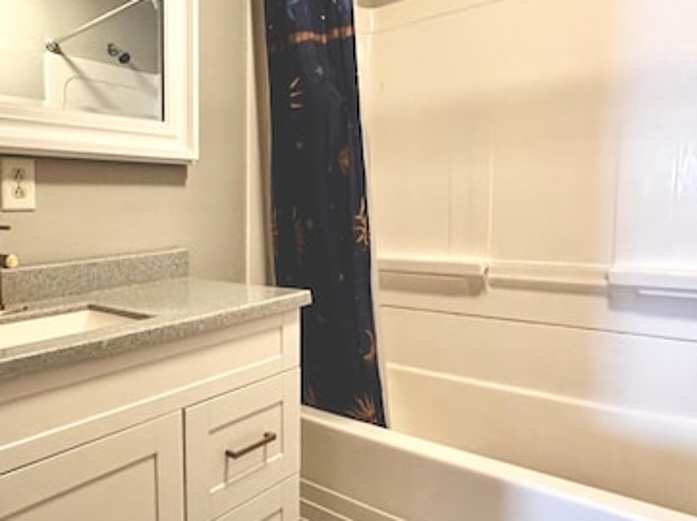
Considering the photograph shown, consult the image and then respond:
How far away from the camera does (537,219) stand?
1.98 meters

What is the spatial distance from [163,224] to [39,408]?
79cm

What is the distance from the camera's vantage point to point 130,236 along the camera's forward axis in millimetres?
1406

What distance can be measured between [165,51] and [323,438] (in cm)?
128

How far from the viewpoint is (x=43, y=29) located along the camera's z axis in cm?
111

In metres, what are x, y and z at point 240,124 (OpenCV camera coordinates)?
(-0.38, -0.47, 1.72)

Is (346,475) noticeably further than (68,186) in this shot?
Yes

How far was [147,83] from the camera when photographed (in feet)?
4.48

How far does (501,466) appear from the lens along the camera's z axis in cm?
150

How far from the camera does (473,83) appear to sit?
6.70 ft

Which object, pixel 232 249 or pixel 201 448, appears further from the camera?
pixel 232 249

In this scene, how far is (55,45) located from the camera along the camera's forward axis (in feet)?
3.74

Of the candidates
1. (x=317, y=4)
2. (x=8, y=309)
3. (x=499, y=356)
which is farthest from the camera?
(x=499, y=356)

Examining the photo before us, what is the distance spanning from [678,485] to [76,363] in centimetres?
177

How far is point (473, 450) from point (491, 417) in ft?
0.45

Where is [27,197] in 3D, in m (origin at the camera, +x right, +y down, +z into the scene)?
(-0.77, -0.15, 1.15)

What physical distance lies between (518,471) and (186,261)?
3.39 feet

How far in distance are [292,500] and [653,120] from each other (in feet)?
5.05

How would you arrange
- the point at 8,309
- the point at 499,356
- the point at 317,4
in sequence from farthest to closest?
the point at 499,356 → the point at 317,4 → the point at 8,309

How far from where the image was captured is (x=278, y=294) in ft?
4.22

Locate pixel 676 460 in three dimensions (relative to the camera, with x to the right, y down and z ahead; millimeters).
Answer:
(935, 565, 1832)

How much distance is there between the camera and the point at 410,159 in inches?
87.3
